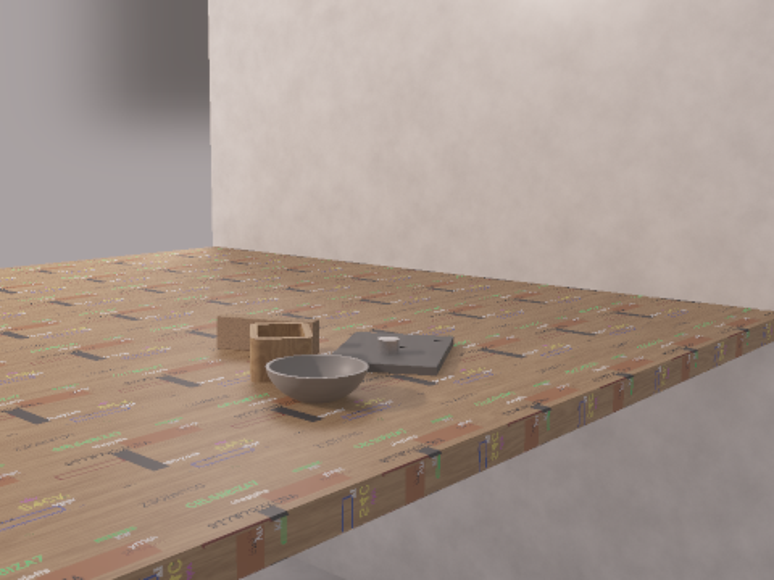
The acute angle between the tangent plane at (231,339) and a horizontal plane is 90°.
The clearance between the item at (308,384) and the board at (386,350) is 58 mm.
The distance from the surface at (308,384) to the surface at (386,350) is 182 mm.
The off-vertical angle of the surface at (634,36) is 0°.
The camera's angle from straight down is 81°.
